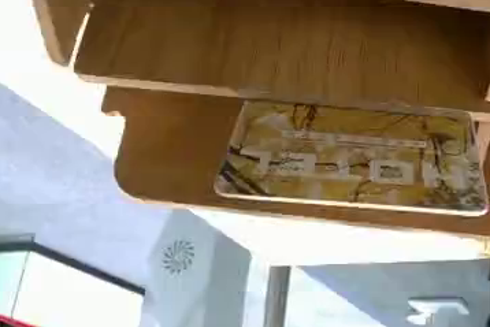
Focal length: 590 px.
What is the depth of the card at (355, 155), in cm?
13.4
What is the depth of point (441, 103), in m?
0.14
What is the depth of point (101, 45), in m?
0.15
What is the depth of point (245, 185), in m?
0.13
